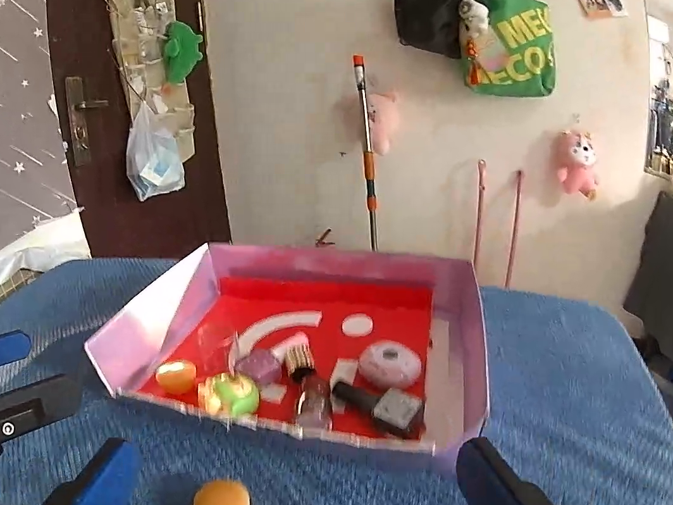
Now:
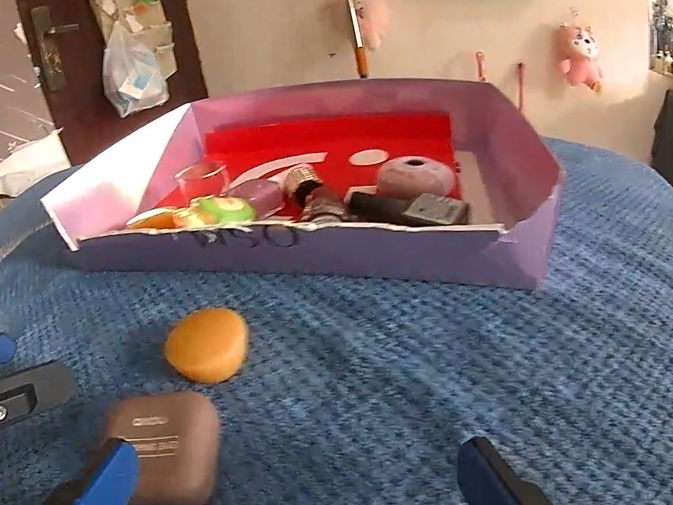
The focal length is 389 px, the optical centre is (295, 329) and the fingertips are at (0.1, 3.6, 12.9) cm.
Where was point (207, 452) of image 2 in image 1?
out of view
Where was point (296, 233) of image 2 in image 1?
[290, 437]
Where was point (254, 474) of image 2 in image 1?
out of view
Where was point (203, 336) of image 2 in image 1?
[221, 502]
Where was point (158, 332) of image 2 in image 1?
[185, 487]
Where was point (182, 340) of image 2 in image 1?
[205, 501]
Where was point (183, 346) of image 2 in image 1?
out of view
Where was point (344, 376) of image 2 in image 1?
out of view
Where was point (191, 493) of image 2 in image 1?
out of view
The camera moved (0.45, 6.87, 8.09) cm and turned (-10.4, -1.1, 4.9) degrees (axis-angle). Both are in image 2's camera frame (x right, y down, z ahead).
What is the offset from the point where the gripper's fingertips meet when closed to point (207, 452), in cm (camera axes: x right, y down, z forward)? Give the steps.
Same point in image 1: out of view, so can't triangulate
Estimated depth ≈ 12.9 cm
Right of the camera ≈ -3.1 cm
Down from the camera ≈ 4.3 cm
Offset = (right, down, depth) − fingertips = (-3.1, 4.3, 12.9) − (0.1, 3.6, 12.9) = (-3.2, 0.7, 0.0) cm
Between the fingers? maybe
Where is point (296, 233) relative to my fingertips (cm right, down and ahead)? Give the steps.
Same point in image 1: (290, 437)
Lens distortion: small
Corrected for the turn = (290, 437) rotated by (10.4, 1.1, -4.9) degrees = (304, 364)
Disparity in y = 364 − 233 = 131 px
Pixels from centre = 364 − 329 = 35 px
Depth = (focal length × move down − pixels from centre × move ahead) / disparity = (389 × 6.87 − 35 × 8.09) / 131 = (2672.43 − 283.15) / 131 = 2389.28 / 131 = 18.2 cm
Right of the camera = (x − centre x) × depth / focal length = (296 − 295) × 18.2 / 389 = 0.0 cm
Down from the camera = (y − centre y) × depth / focal length = (233 − 329) × 18.2 / 389 = -4.5 cm
Offset = (right, down, depth) − fingertips = (0.0, -4.5, 18.2) − (0.1, 3.6, 12.9) = (-0.1, -8.1, 5.3) cm
Between the fingers? no
